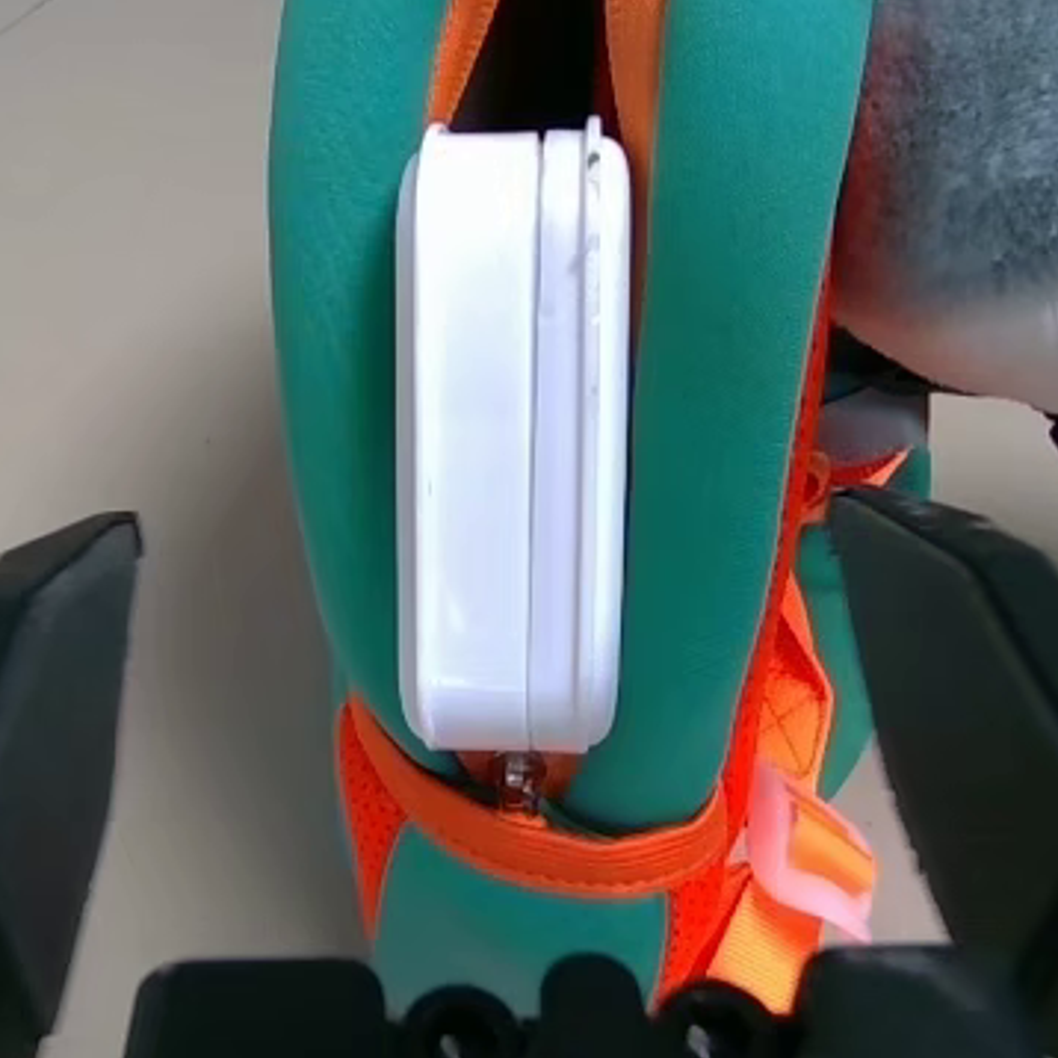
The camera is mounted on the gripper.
Operator: How wide is the pencil case at column 518, row 418 where the fingers would close on it?
[1] 0.05 m [2] 0.16 m [3] 0.09 m [4] 0.03 m
Robot: 4
